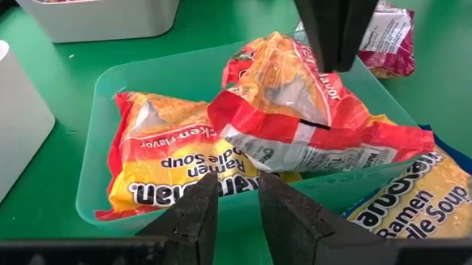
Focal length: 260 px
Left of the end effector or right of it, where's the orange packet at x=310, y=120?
Right.
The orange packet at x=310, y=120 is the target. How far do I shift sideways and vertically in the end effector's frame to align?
3 centimetres right / 2 centimetres up.
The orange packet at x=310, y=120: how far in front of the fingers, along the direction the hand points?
2 centimetres.
